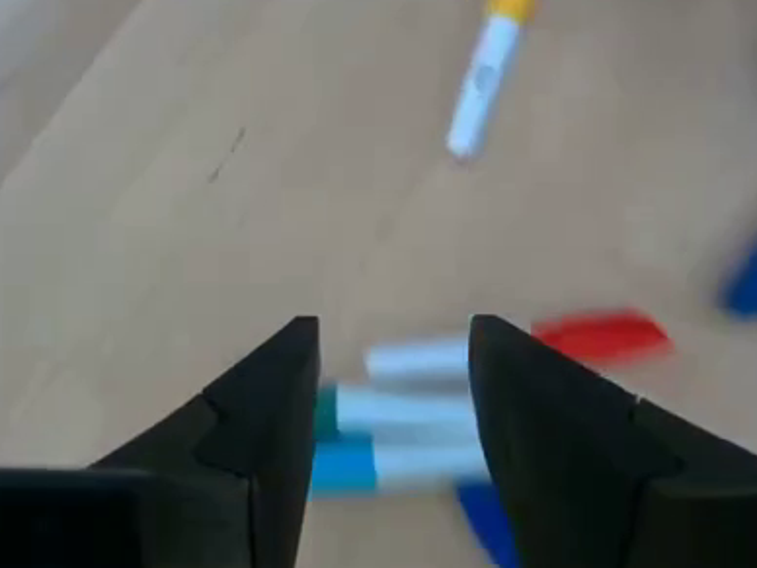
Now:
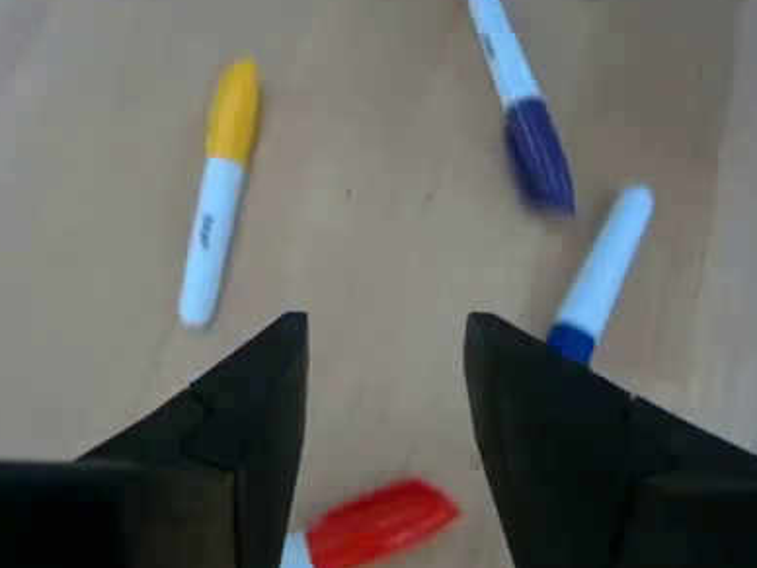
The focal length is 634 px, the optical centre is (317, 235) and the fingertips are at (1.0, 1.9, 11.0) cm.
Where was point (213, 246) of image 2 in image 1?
[486, 91]
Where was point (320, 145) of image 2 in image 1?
[590, 24]
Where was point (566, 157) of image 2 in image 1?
out of view
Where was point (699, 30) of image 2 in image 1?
out of view
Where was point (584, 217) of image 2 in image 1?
out of view
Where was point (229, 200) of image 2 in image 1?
[504, 52]
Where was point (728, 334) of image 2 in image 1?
out of view
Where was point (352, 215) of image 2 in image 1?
[608, 90]
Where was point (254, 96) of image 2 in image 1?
out of view
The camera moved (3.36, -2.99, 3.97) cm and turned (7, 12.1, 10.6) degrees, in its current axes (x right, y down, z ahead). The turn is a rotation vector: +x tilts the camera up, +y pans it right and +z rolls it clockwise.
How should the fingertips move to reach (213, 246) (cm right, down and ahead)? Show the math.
Same point in image 1: (486, 91)
Lens distortion: small
Corrected for the turn = (486, 91) rotated by (-7, -12.1, -10.6) degrees = (326, 158)
Disparity in x = 326 - 213 = 113 px
Pixels from centre = 326 - 317 = 9 px
Depth = (focal length × move right - pixels from centre × move ahead) / disparity = (634 × 3.36 - 9 × 3.97) / 113 = (2130.24 - 35.73) / 113 = 2094.51 / 113 = 18.5 cm
Right of the camera = (x - centre x) × depth / focal length = (213 - 317) × 18.5 / 634 = -3.0 cm
Down from the camera = (y - centre y) × depth / focal length = (246 - 235) × 18.5 / 634 = 0.3 cm
Offset = (right, down, depth) - fingertips = (-3.0, 0.3, 18.5) - (1.0, 1.9, 11.0) = (-4.0, -1.6, 7.5) cm
Between the fingers? no
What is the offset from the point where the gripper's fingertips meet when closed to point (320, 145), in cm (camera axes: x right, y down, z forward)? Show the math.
Same point in image 1: (590, 24)
Lens distortion: small
Corrected for the turn = (590, 24) rotated by (-7, -12.1, -10.6) degrees = (405, 86)
Disparity in x = 405 - 320 = 85 px
Pixels from centre = 405 - 317 = 88 px
Depth = (focal length × move right - pixels from centre × move ahead) / disparity = (634 × 3.36 - 88 × 3.97) / 85 = (2130.24 - 349.36) / 85 = 1780.88 / 85 = 21.0 cm
Right of the camera = (x - centre x) × depth / focal length = (320 - 317) × 21.0 / 634 = 0.1 cm
Down from the camera = (y - centre y) × depth / focal length = (145 - 235) × 21.0 / 634 = -3.0 cm
Offset = (right, down, depth) - fingertips = (0.1, -3.0, 21.0) - (1.0, 1.9, 11.0) = (-0.9, -4.9, 10.0) cm
Between the fingers? no
